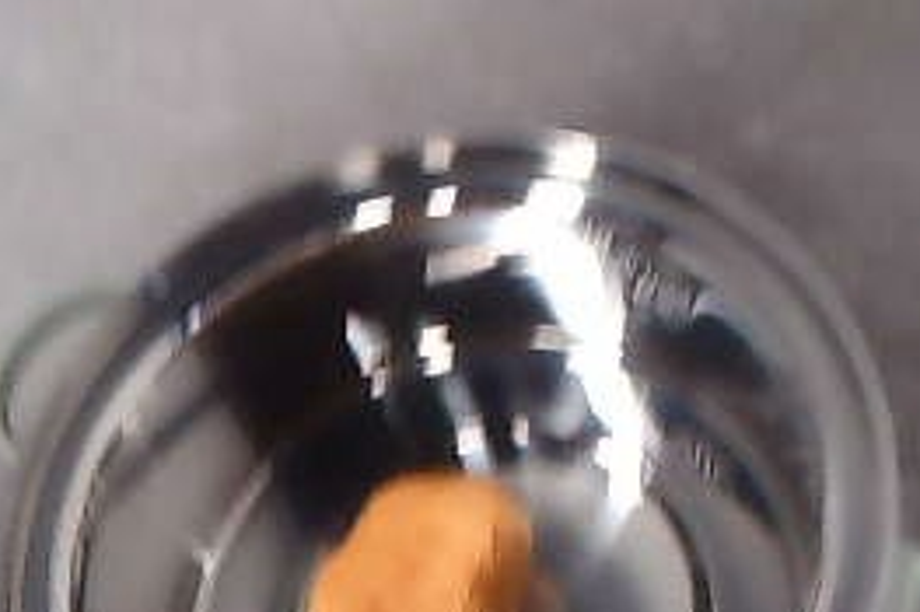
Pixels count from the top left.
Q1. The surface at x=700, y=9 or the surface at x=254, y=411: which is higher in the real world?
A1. the surface at x=254, y=411

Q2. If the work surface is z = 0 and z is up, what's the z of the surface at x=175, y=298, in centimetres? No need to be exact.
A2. 14 centimetres

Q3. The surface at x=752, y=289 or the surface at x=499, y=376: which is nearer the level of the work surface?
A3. the surface at x=499, y=376

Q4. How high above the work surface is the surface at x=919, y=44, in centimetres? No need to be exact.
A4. 0 centimetres

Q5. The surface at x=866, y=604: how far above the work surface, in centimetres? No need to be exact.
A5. 13 centimetres

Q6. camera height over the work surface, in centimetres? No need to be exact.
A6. 49 centimetres

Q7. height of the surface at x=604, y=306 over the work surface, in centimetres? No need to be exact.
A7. 9 centimetres

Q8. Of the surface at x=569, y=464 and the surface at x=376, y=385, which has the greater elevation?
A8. the surface at x=376, y=385

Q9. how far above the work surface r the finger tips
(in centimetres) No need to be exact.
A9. 37 centimetres

